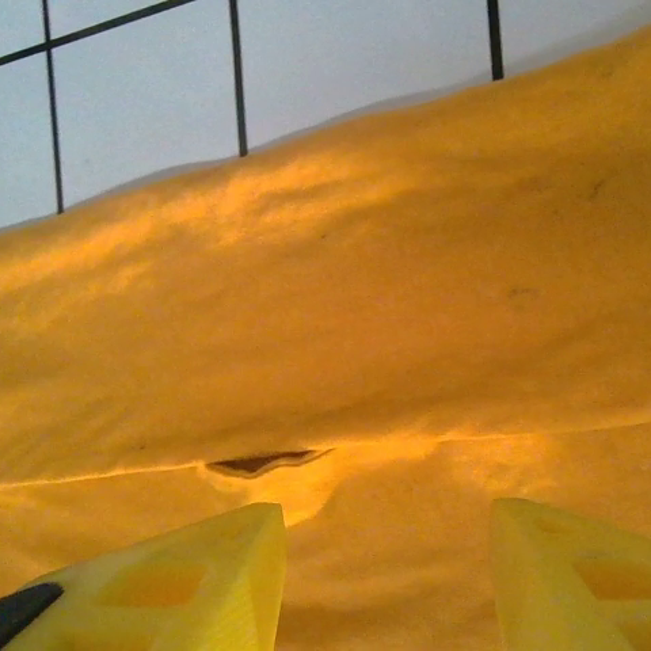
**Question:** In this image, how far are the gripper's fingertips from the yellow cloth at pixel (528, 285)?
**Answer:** 4.2 inches

